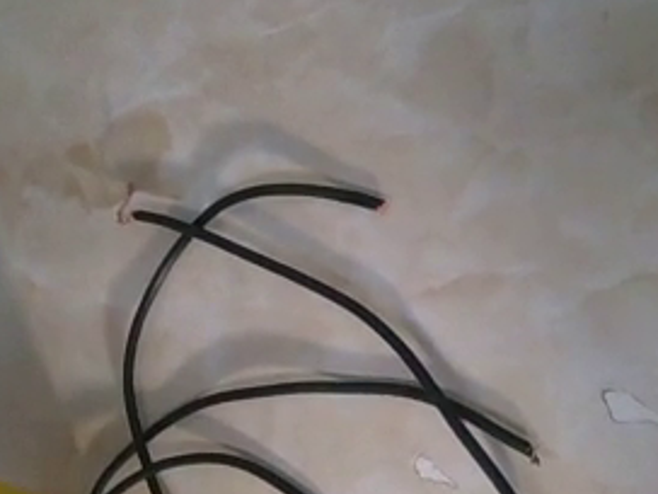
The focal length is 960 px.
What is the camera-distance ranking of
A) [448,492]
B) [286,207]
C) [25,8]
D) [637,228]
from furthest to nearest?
[25,8], [286,207], [448,492], [637,228]

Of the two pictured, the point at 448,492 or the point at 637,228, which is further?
the point at 448,492

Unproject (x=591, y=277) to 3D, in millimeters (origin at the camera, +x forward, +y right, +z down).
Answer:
(216, 60, 7)

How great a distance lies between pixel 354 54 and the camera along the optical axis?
0.248 meters

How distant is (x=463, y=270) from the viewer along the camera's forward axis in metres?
0.232

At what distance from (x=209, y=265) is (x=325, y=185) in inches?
1.69

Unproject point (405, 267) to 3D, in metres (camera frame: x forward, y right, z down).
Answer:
(0.239, 0.019, 0.005)

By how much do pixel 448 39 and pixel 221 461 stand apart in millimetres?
128

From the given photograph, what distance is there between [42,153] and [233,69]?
75 mm

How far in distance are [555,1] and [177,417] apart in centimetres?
15.0

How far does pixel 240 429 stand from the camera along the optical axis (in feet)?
0.864

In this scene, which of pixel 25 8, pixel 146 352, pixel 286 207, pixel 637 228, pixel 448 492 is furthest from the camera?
pixel 25 8

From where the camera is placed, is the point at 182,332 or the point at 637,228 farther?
the point at 182,332

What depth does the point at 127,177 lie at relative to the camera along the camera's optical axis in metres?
0.285

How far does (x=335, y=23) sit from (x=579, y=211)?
81 mm

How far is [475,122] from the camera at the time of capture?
0.759 ft

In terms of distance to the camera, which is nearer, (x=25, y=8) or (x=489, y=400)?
(x=489, y=400)

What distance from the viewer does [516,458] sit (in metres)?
0.224

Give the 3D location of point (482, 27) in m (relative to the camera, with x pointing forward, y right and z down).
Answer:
(0.231, 0.036, -0.051)

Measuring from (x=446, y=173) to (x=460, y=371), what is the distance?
1.90 inches

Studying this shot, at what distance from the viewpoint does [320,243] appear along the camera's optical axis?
0.826 feet

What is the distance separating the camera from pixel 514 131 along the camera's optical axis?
22.6cm

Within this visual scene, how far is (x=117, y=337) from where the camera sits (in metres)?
0.286
